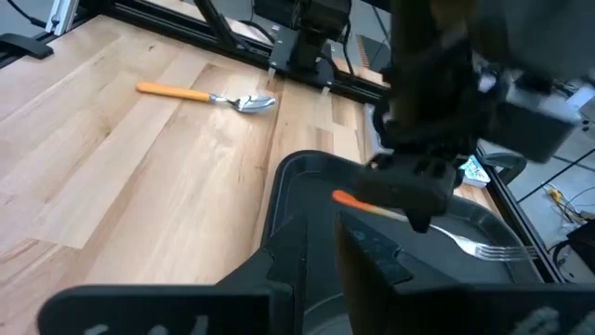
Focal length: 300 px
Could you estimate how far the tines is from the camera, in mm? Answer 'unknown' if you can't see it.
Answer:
Roughly 414 mm
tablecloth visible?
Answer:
No
